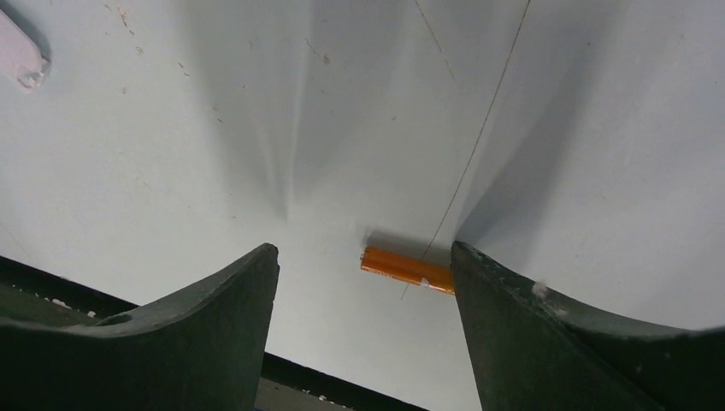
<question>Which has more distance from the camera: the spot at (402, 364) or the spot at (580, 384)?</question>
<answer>the spot at (402, 364)</answer>
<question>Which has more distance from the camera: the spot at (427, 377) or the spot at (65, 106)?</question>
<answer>the spot at (427, 377)</answer>
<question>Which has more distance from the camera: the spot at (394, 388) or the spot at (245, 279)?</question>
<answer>the spot at (394, 388)</answer>
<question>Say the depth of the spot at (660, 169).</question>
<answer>4.4 inches</answer>
